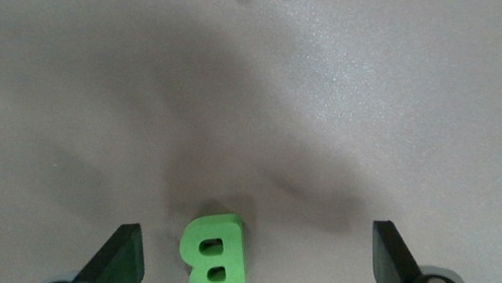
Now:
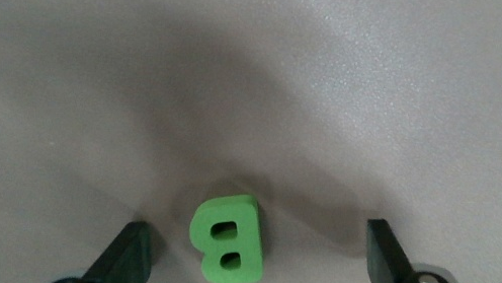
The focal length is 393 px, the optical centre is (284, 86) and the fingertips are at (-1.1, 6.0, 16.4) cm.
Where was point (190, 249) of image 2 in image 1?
[180, 262]
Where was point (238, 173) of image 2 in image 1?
[224, 194]
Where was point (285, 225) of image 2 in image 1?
[268, 239]
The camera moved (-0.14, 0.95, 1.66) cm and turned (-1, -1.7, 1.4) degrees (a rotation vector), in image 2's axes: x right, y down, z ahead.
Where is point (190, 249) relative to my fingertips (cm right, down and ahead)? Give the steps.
Match in image 1: (180, 262)
Lens distortion: small
Corrected for the turn = (180, 262) rotated by (1, 1.7, -1.4) degrees = (197, 255)
Shift in x = 197 - 190 = 7 px, too small to triangulate
Depth by eye ≈ 14.6 cm
Right of the camera = (x - centre x) * depth / focal length = (190 - 284) * 14.6 / 393 = -3.5 cm
Down from the camera = (y - centre y) * depth / focal length = (249 - 86) * 14.6 / 393 = 6.1 cm
Offset = (right, down, depth) - fingertips = (-3.5, 6.1, 14.6) - (-1.1, 6.0, 16.4) = (-2.4, 0.1, -1.8) cm
Between the fingers? maybe
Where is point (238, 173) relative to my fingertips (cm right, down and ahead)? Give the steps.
Match in image 1: (224, 194)
Lens distortion: small
Corrected for the turn = (224, 194) rotated by (1, 1.7, -1.4) degrees = (239, 188)
Shift in y = 188 - 173 = 15 px
Pixels from centre = 188 - 86 = 102 px
Depth = (focal length * move down - pixels from centre * move ahead) / shift = (393 * 0.95 - 102 * 1.66) / 15 = (373.35 - 169.32) / 15 = 204.03 / 15 = 13.6 cm
Right of the camera = (x - centre x) * depth / focal length = (238 - 284) * 13.6 / 393 = -1.6 cm
Down from the camera = (y - centre y) * depth / focal length = (173 - 86) * 13.6 / 393 = 3.0 cm
Offset = (right, down, depth) - fingertips = (-1.6, 3.0, 13.6) - (-1.1, 6.0, 16.4) = (-0.5, -3.0, -2.8) cm
Between the fingers? no
